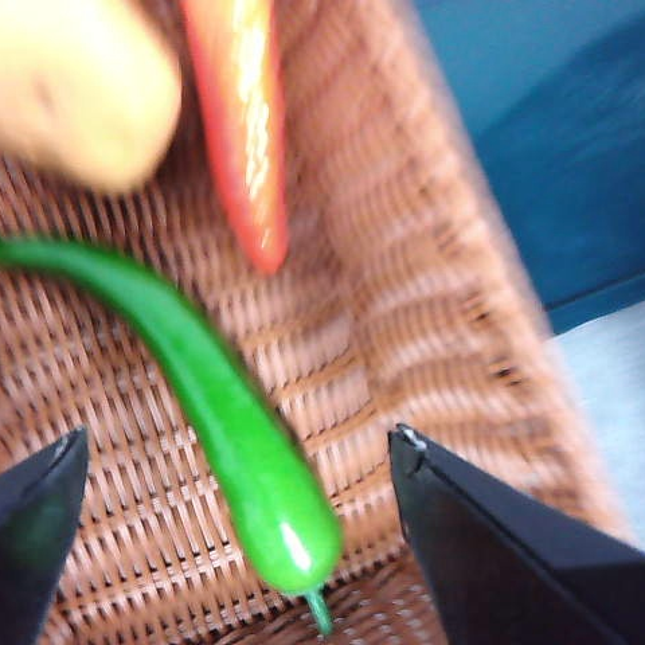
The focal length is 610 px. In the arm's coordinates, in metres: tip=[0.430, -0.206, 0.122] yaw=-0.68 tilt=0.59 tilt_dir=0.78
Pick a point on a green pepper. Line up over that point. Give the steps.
Green pepper: at (206, 378)
Where the gripper would land: (228, 452)
Gap right in the picture ≈ -0.007 m
Gap up in the picture ≈ 0.024 m
Picture right, in the arm's axes = (cos(yaw), sin(yaw)) = (cos(-0.68), sin(-0.68)) = (0.778, -0.629)
Picture up, in the arm's axes = (-sin(yaw), cos(yaw)) = (0.629, 0.778)
Move = gap right × picture right + gap up × picture up = -0.007 × (0.778, -0.629) + 0.024 × (0.629, 0.778) = (0.010, 0.023) m
New position = tip + move = (0.430, -0.206) + (0.010, 0.023) = (0.440, -0.183) m
Length of the move = √(0.010² + 0.023²) = 0.025 m
Lined up before the move (within 0.02 m)? 0.025 ≥ 0.02, so no
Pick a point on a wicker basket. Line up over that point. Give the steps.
Wicker basket: at (433, 324)
Where the gripper would land: (228, 452)
Gap right in the picture ≈ 0.068 m
Gap up in the picture ≈ 0.040 m
Picture right, in the arm's axes = (cos(yaw), sin(yaw)) = (cos(-0.68), sin(-0.68)) = (0.778, -0.629)
Picture up, in the arm's axes = (-sin(yaw), cos(yaw)) = (0.629, 0.778)
Move = gap right × picture right + gap up × picture up = 0.068 × (0.778, -0.629) + 0.040 × (0.629, 0.778) = (0.078, -0.012) m
New position = tip + move = (0.430, -0.206) + (0.078, -0.012) = (0.508, -0.218) m
Length of the move = √(0.078² + (-0.012)²) = 0.079 m
Lined up before the move (within 0.02 m)? 0.079 ≥ 0.02, so no
